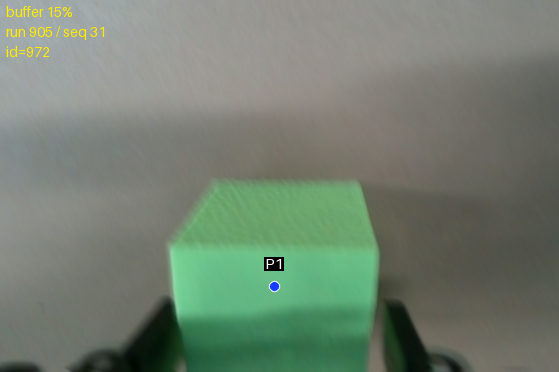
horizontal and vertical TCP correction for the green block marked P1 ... left 0.00 meters, then up 0.03 meters
